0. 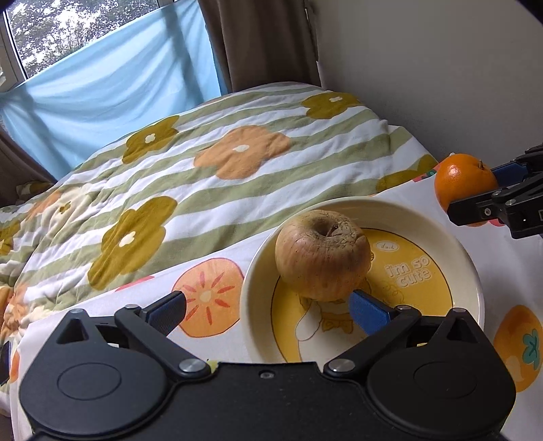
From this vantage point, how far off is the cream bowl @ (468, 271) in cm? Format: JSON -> {"answer_cm": 16.2}
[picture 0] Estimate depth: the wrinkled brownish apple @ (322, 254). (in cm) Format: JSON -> {"answer_cm": 16.3}
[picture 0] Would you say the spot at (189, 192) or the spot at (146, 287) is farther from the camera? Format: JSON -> {"answer": "spot at (189, 192)"}
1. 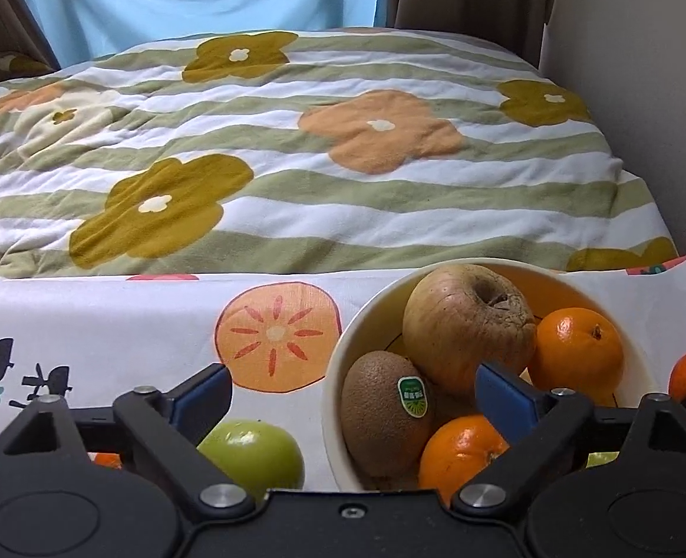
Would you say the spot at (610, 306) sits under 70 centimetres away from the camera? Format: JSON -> {"answer": true}
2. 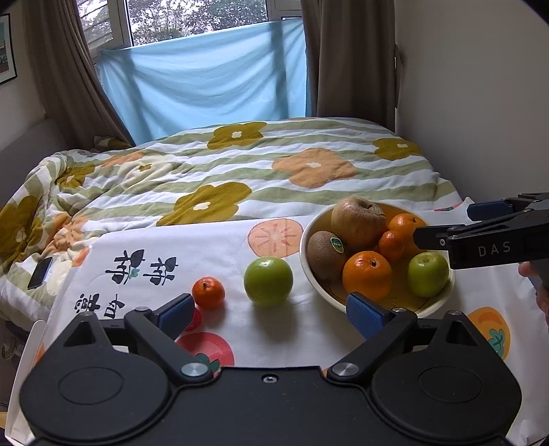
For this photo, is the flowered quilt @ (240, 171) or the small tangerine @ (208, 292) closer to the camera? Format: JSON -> {"answer": "small tangerine"}
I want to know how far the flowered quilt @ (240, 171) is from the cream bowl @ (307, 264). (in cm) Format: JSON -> {"answer_cm": 66.4}
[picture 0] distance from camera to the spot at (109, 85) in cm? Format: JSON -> {"answer_cm": 97.5}
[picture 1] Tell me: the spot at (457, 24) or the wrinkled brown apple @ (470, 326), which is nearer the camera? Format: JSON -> {"answer": "wrinkled brown apple @ (470, 326)"}
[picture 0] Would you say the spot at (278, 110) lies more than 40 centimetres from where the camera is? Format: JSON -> {"answer": true}
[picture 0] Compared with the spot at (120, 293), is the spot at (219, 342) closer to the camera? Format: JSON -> {"answer": true}
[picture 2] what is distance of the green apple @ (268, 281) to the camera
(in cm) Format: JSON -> {"answer_cm": 26.2}
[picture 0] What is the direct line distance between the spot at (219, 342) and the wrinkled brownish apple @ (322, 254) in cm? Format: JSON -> {"answer_cm": 11.8}
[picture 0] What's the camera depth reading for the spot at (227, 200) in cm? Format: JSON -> {"answer_cm": 58.4}
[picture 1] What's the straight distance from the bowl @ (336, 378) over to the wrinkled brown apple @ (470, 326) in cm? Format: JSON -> {"answer_cm": 7.1}
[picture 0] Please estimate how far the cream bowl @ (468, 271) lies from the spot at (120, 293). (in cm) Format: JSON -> {"answer_cm": 35.7}
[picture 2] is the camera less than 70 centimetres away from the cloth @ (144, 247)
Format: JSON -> {"answer": true}
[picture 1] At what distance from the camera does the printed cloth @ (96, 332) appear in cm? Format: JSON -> {"answer_cm": 27.1}
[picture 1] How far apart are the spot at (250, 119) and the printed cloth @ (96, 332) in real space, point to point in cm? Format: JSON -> {"answer_cm": 59.9}
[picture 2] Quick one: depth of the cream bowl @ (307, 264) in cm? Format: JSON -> {"answer_cm": 27.9}
